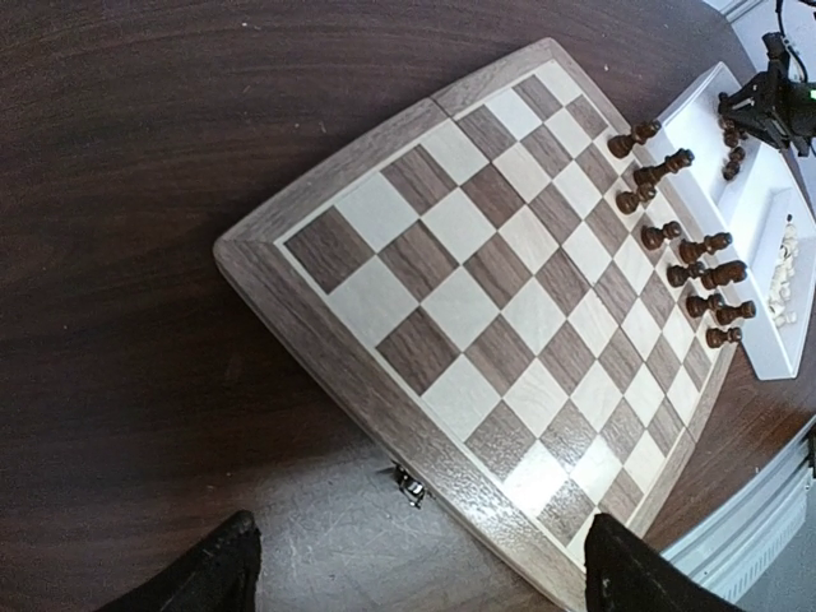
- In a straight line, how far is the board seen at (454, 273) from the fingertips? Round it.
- The distance from the fingertips to the board is 14 centimetres.
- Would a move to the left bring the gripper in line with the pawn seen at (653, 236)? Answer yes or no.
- no
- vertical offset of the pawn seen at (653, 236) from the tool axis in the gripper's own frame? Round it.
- The TCP, moving up or down in the tool frame to center on the pawn seen at (653, 236), needs to go 3 centimetres up.
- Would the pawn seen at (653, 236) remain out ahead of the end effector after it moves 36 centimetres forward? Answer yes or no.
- no
